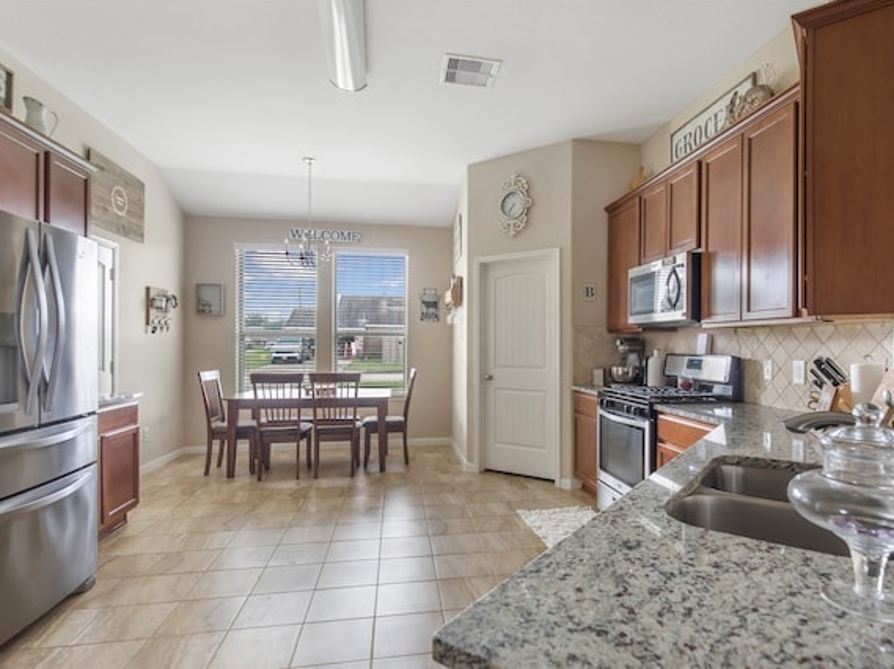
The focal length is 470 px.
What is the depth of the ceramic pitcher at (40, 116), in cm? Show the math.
Opposite edges: (22, 98), (58, 123)
Physical size ~ 23.2 cm
Size in the image = sqrt((58 - 22)**2 + (123 - 98)**2) = 44 px
Depth = focal length * physical size / size in the image = 470 * 23.2 / 44 = 247.8 cm
